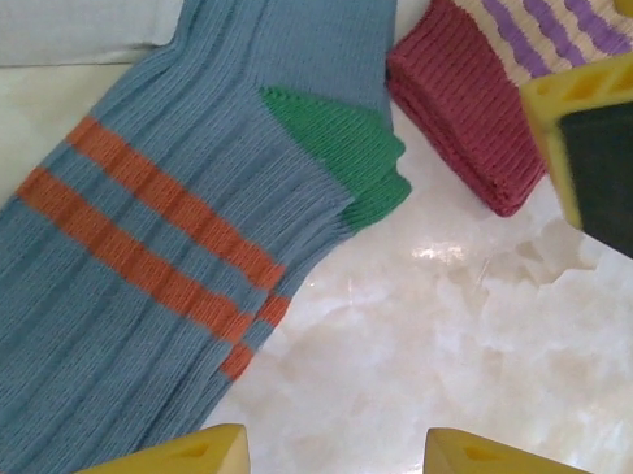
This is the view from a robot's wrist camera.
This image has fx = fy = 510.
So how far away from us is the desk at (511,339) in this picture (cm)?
20.7
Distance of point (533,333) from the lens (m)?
0.211
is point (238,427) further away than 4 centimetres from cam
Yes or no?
yes
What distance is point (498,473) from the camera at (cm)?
6.9
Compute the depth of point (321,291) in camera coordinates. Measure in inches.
7.0
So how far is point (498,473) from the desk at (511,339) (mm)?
148
